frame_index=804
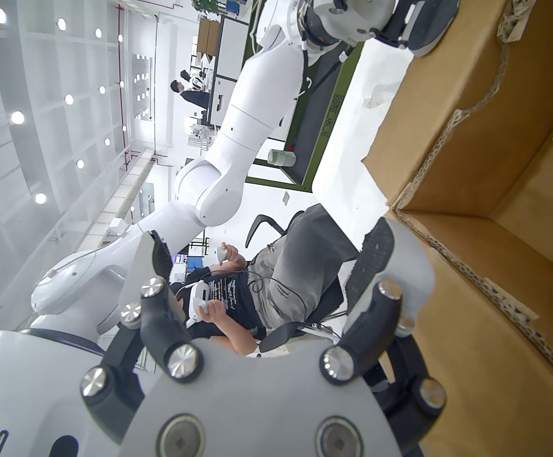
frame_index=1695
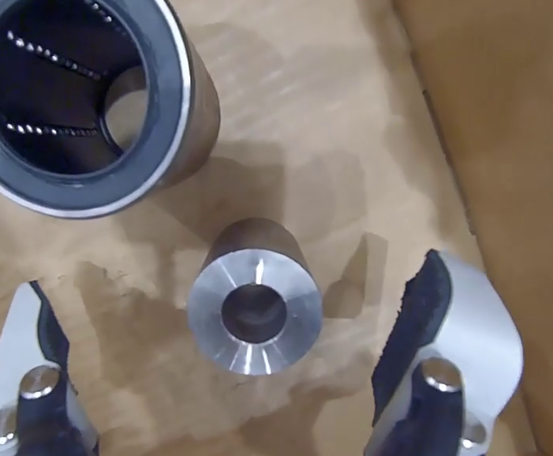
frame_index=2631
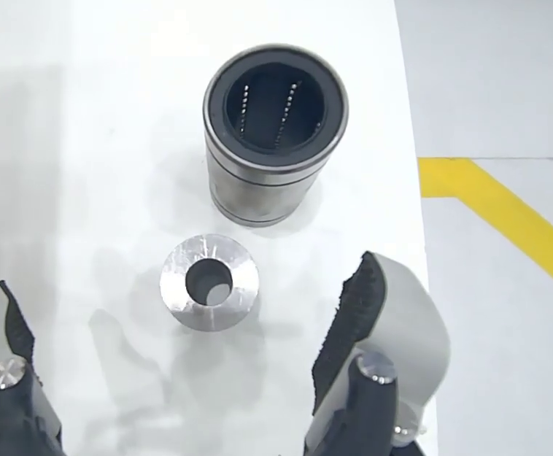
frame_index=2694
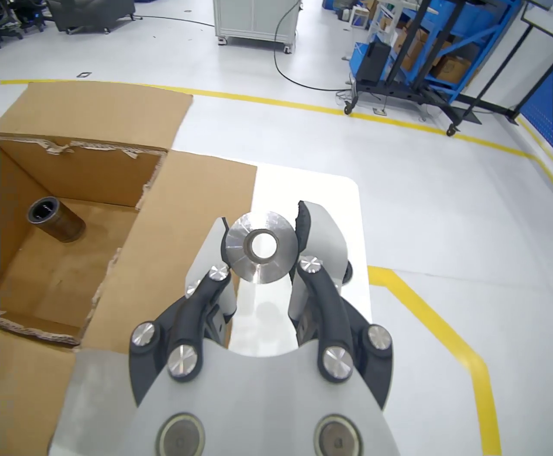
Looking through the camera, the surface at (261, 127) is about 157 cm away.
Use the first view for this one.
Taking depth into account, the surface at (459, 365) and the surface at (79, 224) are 656 cm apart.
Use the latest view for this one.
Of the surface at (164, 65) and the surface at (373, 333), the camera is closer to the surface at (373, 333).
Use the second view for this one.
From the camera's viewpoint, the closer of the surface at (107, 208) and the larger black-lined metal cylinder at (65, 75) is the surface at (107, 208).
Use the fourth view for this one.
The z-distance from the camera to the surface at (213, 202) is 23 cm.
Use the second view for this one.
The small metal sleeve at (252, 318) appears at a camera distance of 11 cm.
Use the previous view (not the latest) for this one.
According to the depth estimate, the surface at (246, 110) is 15 cm from the camera.
